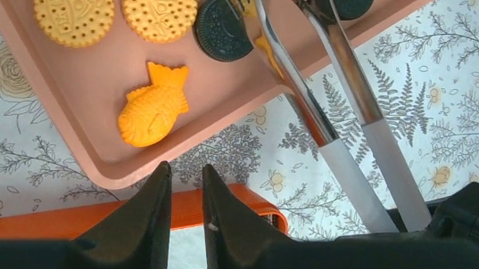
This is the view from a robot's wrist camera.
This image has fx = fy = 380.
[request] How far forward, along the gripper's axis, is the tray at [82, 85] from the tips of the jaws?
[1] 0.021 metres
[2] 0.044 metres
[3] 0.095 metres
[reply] 3
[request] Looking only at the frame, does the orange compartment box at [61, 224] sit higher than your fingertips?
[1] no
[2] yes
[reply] 1
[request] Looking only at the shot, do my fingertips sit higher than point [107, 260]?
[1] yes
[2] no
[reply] 1
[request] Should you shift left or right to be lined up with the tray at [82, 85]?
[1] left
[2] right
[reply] 1
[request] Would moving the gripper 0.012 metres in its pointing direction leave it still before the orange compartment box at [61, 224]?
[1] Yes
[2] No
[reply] 1
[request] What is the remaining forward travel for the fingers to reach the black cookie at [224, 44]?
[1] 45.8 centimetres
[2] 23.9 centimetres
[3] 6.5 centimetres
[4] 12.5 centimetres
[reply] 4
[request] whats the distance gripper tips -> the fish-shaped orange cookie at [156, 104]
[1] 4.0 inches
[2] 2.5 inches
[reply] 1
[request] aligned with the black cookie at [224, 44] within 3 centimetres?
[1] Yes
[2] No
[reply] 2
